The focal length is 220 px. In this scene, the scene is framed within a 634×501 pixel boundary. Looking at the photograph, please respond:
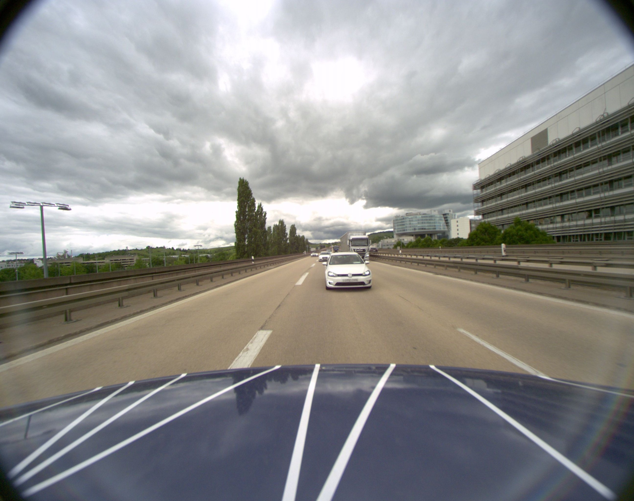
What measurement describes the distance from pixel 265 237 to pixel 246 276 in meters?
47.7

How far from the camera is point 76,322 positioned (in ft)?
18.6

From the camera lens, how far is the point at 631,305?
5.24 metres

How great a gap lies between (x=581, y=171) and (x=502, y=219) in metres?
16.8

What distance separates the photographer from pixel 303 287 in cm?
1031

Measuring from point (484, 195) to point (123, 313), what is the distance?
88.2 metres

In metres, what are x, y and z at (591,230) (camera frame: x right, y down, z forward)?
(47.82, -3.87, 39.01)

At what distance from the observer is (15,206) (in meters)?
18.7

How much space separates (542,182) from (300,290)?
6709 centimetres

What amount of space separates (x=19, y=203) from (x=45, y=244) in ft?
12.6

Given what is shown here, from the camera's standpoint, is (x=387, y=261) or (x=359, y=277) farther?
(x=387, y=261)

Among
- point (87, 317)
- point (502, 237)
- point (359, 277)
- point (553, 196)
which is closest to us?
point (87, 317)

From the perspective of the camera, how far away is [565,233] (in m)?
43.6

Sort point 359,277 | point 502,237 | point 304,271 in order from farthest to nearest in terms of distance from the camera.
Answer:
point 502,237, point 304,271, point 359,277

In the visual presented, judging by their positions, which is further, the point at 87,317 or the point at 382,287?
the point at 382,287

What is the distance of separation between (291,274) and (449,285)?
33.8 ft

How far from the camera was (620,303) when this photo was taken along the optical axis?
17.8ft

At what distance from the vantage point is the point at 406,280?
11531mm

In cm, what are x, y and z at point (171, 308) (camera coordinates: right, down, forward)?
(-460, 175, 699)

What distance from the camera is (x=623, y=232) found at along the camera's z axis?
3569 cm

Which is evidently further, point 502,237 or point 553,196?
point 553,196

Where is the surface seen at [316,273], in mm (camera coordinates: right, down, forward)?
(-137, 1488, 16562)

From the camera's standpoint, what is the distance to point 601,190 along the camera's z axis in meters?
37.3
